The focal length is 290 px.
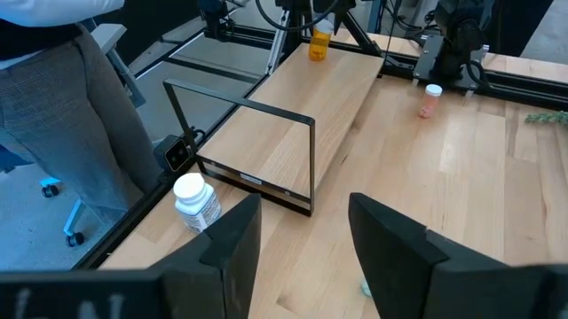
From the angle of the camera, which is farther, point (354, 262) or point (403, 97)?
point (403, 97)

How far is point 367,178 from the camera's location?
1.520ft

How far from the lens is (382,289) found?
0.08m

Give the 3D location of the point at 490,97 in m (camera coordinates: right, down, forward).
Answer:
(0.428, -0.123, 0.586)

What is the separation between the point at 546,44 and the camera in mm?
2316

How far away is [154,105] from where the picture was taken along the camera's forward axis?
2.07 meters

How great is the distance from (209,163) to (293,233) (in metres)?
0.17

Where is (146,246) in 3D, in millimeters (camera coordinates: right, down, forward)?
(-192, 126, 402)

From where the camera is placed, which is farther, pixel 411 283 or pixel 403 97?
pixel 403 97

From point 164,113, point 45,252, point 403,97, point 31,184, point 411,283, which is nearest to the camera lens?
point 411,283

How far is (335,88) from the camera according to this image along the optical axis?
56.1 cm

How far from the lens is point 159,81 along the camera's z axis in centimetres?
229.8

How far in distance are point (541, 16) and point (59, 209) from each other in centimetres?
308.3

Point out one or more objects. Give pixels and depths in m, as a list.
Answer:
- light-wood shelf (302, 97): 0.545 m
- table (461, 186): 0.443 m

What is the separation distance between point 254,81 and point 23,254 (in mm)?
1703

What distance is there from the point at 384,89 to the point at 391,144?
0.569 feet

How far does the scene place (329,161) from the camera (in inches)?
16.97

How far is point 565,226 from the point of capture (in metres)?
0.39
